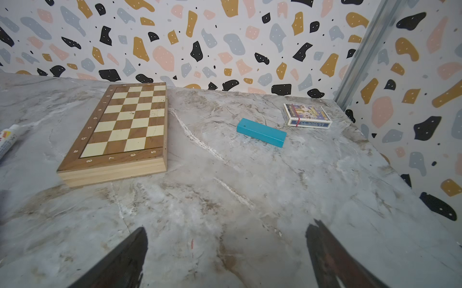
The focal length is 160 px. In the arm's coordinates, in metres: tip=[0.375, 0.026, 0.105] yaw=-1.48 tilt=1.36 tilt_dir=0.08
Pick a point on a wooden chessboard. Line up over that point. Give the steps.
Wooden chessboard: at (117, 149)
Going straight down, the gripper lands at: (221, 282)
Error right in the image ≈ -0.149 m
Error up in the image ≈ 0.124 m
Image right, in the arm's axes = (cos(yaw), sin(yaw)) = (cos(-1.48), sin(-1.48)) = (0.091, -0.996)
Image up, in the arm's axes = (-sin(yaw), cos(yaw)) = (0.996, 0.091)
Move = error right · image right + error up · image up = -0.149 · (0.091, -0.996) + 0.124 · (0.996, 0.091) = (0.110, 0.160) m
New position = tip + move = (0.375, 0.026) + (0.110, 0.160) = (0.485, 0.186) m
Distance to move = √(0.110² + 0.160²) = 0.194 m
Lined up before the move (within 0.02 m)? 0.194 ≥ 0.02, so no
